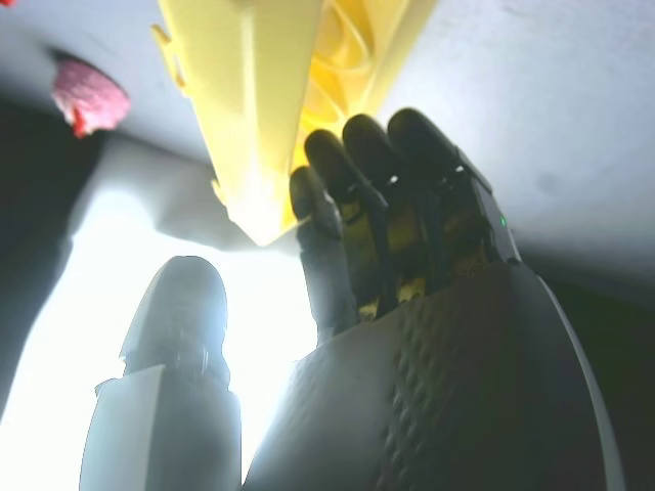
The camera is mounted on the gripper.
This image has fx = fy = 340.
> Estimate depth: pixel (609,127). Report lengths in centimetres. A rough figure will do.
Around 21 centimetres.
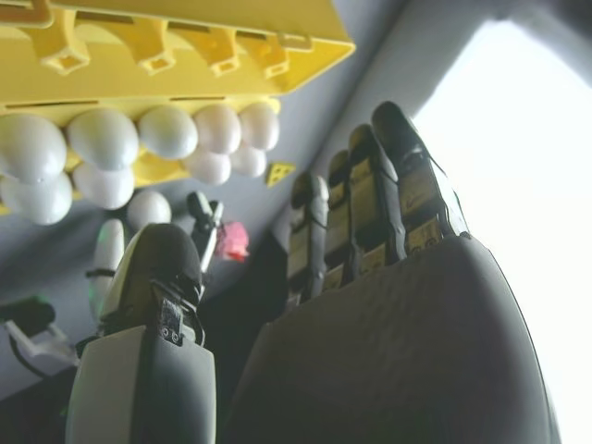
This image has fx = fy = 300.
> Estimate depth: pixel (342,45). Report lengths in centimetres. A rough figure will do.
Around 23 centimetres.
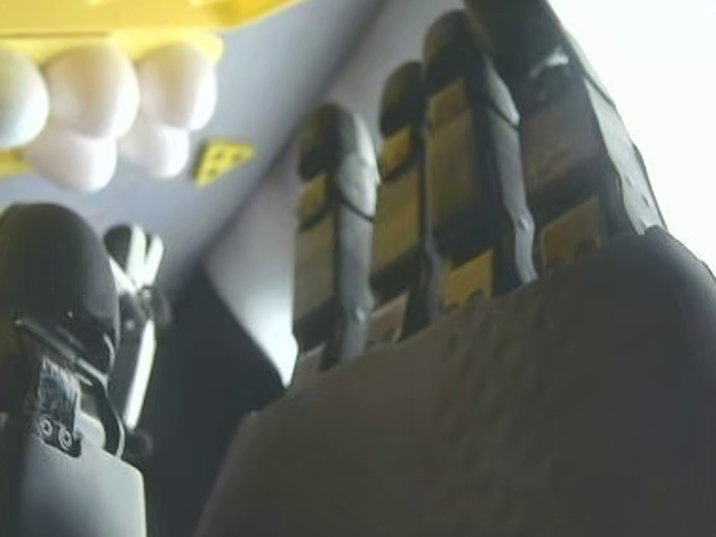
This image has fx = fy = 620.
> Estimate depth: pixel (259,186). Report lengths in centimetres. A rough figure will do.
Around 60 centimetres.
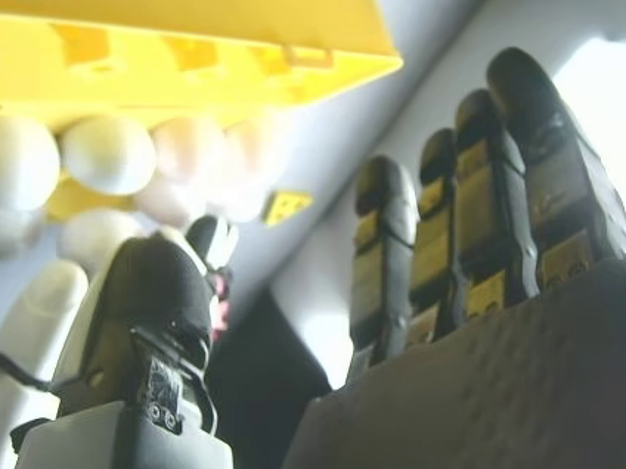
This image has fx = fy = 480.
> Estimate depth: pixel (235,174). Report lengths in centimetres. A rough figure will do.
Around 33 centimetres.
